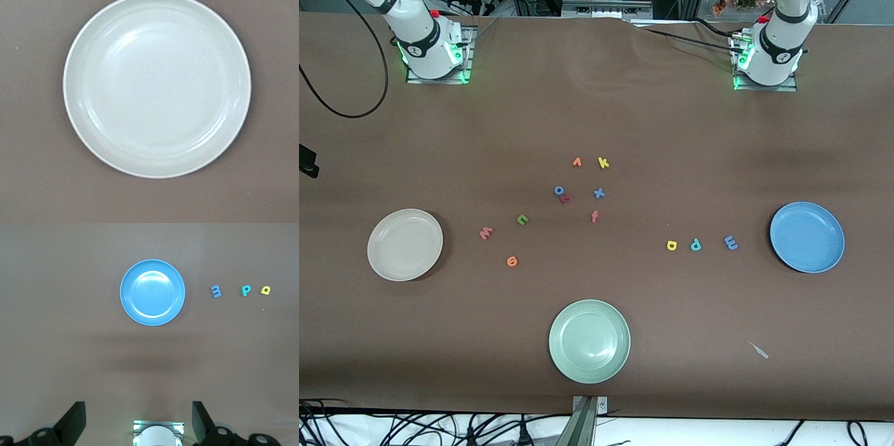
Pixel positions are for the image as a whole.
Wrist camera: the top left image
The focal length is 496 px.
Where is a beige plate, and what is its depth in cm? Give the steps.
Location: (157, 84)
Endpoints: (63, 86), (250, 86)
Span in pixels = 250 − 63 = 187 px
Actual span ≈ 19.9 cm
Depth = focal length × actual span / span in pixels = 496 × 19.9 / 187 = 52.8 cm
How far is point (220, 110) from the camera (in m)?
0.54
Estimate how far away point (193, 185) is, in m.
0.56
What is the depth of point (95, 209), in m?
0.57
